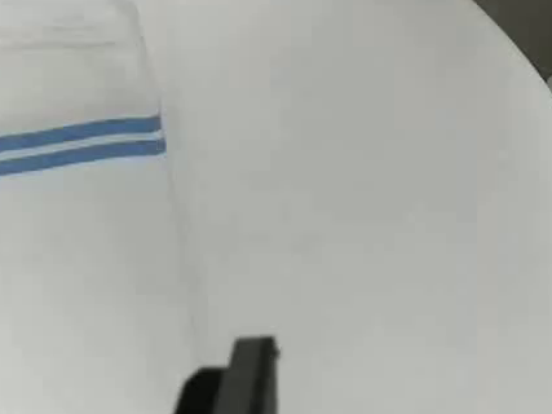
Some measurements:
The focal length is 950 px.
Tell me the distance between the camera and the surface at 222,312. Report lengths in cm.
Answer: 63.6 centimeters.
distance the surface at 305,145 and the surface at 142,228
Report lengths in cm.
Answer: 11.5 centimeters.
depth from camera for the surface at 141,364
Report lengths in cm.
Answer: 64.1 centimeters.
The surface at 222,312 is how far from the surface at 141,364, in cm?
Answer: 6.5 centimeters.
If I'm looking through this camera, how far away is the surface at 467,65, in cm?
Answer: 59.9 centimeters.
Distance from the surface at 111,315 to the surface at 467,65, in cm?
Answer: 28.1 centimeters.
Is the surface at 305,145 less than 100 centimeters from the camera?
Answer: Yes.
